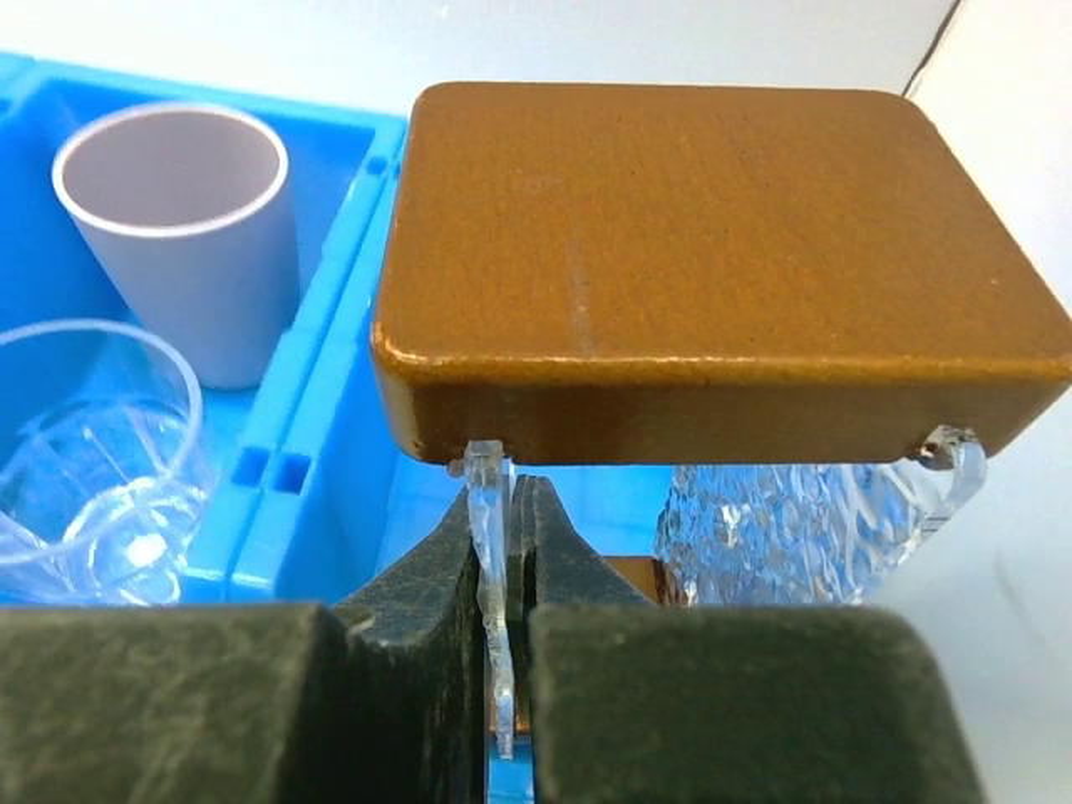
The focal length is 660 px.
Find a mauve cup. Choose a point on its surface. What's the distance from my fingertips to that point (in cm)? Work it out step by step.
Where the fingertips would meet: pixel (508, 486), depth ≈ 14.9 cm
Mauve cup: pixel (173, 191), depth ≈ 27.0 cm
Forward = object depth - fingertip depth = 27.0 - 14.9 = 12.1 cm
Right of the fingertips ≈ -14.4 cm
Down from the fingertips ≈ -10.6 cm
Distance = sqrt(forward^2 + right^2 + down^2) = sqrt(12.1^2 + (-14.4)^2 + (-10.6)^2) = 21.6 cm
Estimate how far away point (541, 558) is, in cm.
9.4
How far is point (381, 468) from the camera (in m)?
0.255
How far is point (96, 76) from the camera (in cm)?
26.2
